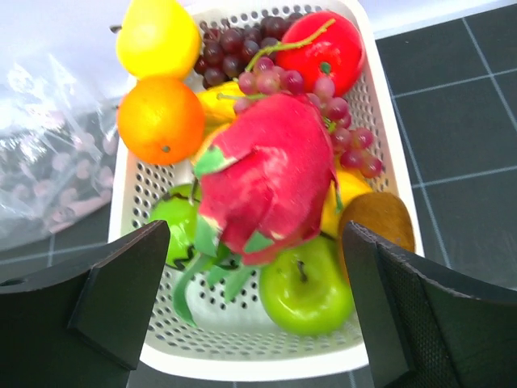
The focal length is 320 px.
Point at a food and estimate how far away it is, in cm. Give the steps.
Pixel: (160, 116)
Endpoints: (131, 91), (193, 153)
Size in the image = √((193 - 131)² + (153 - 91)²) = 88 px
Real size ≈ 7.1 cm
Distance from the camera = focal length · real size / size in the image = 320 · 7.1 / 88 = 25.8 cm
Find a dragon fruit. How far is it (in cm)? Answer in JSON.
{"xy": [264, 173], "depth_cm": 18.5}
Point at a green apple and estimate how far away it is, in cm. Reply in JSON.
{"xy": [305, 294], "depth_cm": 23.0}
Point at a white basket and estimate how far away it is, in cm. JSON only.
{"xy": [237, 345], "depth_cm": 24.7}
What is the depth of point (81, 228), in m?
0.375
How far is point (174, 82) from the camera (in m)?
0.269
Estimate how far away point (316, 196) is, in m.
0.199
